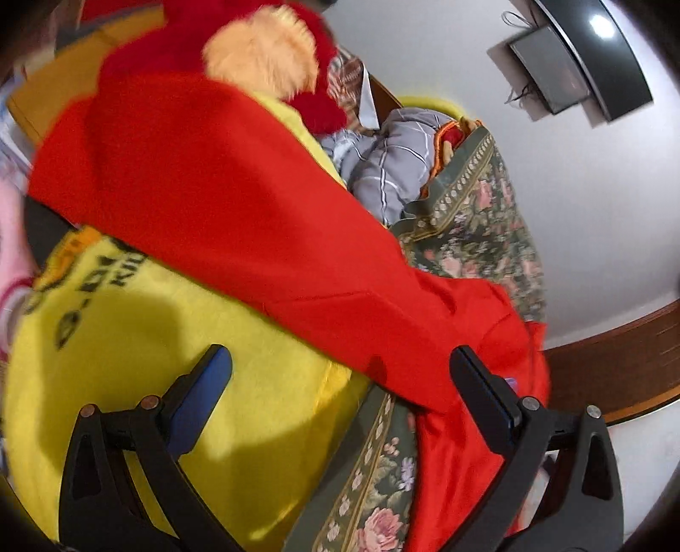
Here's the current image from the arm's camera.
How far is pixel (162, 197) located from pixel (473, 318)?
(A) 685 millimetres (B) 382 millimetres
B
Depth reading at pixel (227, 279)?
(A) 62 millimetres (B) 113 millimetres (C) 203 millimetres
B
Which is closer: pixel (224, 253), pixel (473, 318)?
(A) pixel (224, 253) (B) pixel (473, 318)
A
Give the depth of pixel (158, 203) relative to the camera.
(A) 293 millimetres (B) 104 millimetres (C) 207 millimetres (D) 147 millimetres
B
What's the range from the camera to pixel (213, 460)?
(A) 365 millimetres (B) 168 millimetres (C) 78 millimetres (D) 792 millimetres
C
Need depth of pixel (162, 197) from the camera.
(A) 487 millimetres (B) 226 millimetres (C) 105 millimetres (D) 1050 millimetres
C
